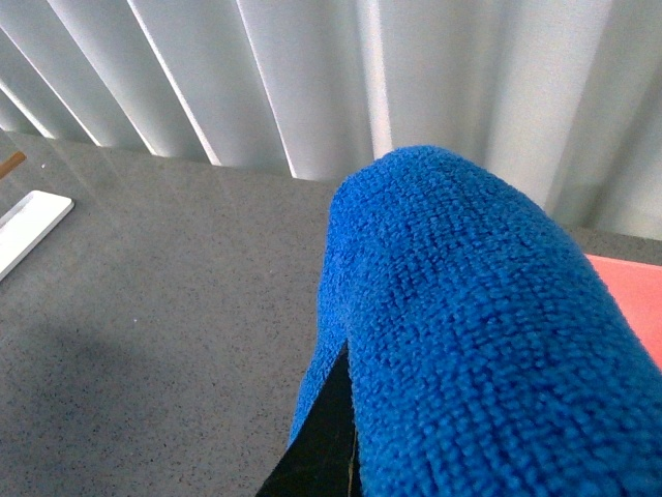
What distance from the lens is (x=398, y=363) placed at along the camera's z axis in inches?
2.55

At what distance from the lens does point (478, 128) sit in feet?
1.62

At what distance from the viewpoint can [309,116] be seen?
559 millimetres

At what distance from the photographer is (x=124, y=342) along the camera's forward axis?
1.688 ft

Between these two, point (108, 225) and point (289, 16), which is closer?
point (289, 16)

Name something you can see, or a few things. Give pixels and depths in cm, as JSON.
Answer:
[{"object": "towel", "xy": [465, 312], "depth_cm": 6.4}]

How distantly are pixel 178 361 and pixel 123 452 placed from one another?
0.346 ft

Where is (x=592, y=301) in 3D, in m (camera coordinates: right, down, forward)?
(0.041, 0.008, 0.064)

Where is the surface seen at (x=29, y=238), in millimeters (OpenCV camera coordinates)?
(-491, -24, 664)

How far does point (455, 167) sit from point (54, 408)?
555 millimetres

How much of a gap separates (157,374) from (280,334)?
151 millimetres

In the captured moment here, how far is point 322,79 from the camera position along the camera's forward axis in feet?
1.69

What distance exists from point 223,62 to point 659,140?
1.710 feet

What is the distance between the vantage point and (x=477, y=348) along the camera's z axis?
0.06m

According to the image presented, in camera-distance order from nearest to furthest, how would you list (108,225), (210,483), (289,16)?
(210,483)
(289,16)
(108,225)

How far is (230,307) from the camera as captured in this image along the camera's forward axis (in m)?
0.52

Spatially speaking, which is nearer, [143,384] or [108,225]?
[143,384]

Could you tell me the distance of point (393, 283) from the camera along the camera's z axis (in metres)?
0.07
